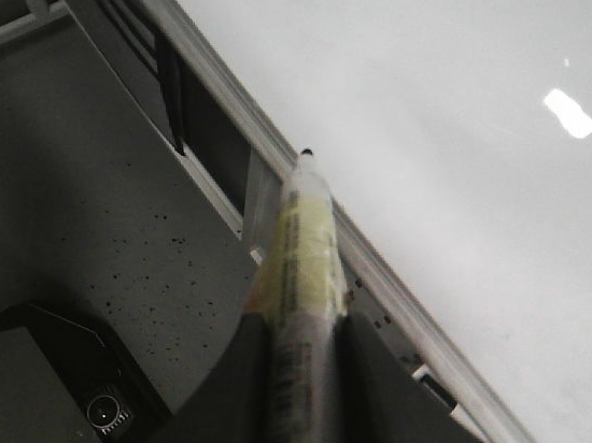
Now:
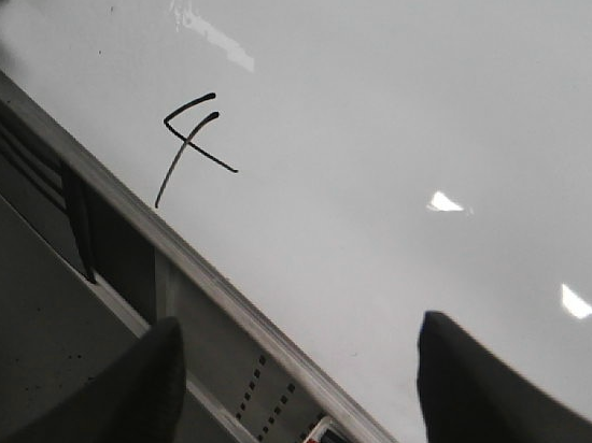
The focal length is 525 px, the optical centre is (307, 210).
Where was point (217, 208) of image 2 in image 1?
[345, 113]
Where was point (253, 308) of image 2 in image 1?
[372, 250]
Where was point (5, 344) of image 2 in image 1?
[97, 194]
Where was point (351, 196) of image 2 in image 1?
[551, 127]
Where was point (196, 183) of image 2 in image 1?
[320, 74]
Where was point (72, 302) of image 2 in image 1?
[161, 163]
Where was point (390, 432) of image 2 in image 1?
[530, 442]
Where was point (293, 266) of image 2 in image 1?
[437, 209]
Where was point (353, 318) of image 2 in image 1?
[511, 295]
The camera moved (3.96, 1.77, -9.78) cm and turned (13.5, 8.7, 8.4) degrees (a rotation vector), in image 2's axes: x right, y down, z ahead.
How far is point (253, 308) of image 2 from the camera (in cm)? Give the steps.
Same point in image 1: (372, 250)
Lens distortion: small
Corrected for the turn = (372, 250) rotated by (-13.5, -8.7, -8.4) degrees = (308, 373)
Disparity in y = 373 − 308 = 65 px
Pixels from centre = 373 − 210 = 163 px
Depth = (focal length × move down − pixels from centre × move ahead) / disparity = (525 × 1.77 − 163 × (-9.78)) / 65 = (929.25 − (-1594.14)) / 65 = 2523.39 / 65 = 38.8 cm
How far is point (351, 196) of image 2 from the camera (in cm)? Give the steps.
Same point in image 1: (551, 127)
Lens distortion: small
Corrected for the turn = (551, 127) rotated by (-13.5, -8.7, -8.4) degrees = (452, 226)
Disparity in x = 452 − 351 = 101 px
Pixels from centre = 452 − 307 = 145 px
Depth = (focal length × move right − pixels from centre × move ahead) / disparity = (525 × 3.96 − 145 × (-9.78)) / 101 = (2079 − (-1418.1)) / 101 = 3497.1 / 101 = 34.6 cm
